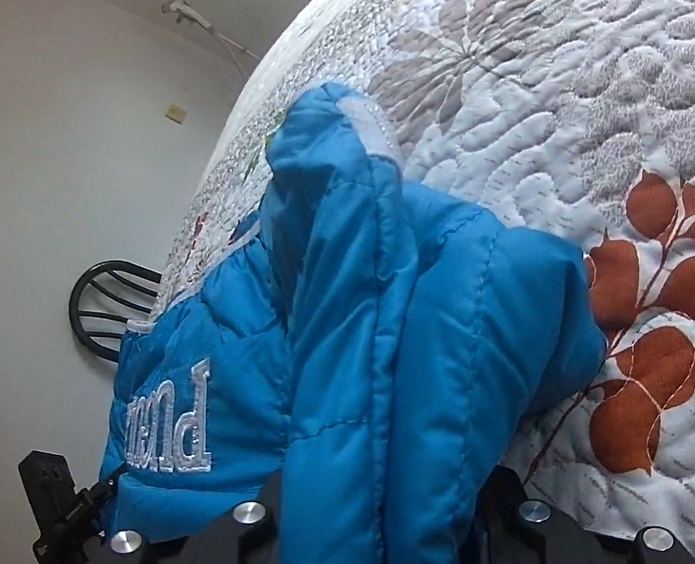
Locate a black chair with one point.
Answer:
(108,299)

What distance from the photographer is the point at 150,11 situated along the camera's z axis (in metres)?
1.67

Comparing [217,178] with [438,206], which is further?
[217,178]

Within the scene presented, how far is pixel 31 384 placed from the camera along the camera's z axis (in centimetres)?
102.7

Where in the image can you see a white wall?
(16,67)

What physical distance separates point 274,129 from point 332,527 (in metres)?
0.51

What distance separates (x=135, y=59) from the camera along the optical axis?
5.389 ft

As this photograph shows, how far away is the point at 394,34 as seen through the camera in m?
0.32

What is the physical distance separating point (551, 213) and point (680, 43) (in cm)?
8.7

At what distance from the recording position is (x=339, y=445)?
7.5 cm

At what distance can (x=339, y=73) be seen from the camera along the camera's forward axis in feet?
1.28

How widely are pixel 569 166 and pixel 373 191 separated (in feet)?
0.26

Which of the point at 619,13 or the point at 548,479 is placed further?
the point at 619,13

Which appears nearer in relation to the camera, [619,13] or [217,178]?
[619,13]

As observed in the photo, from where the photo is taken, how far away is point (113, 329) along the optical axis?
1251mm

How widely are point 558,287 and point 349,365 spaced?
4.6 cm

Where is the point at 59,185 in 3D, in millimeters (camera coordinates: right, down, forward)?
(-1089, -391, 1281)

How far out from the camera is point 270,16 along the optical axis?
171.2cm

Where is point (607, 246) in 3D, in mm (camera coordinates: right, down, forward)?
(74, -12, 104)
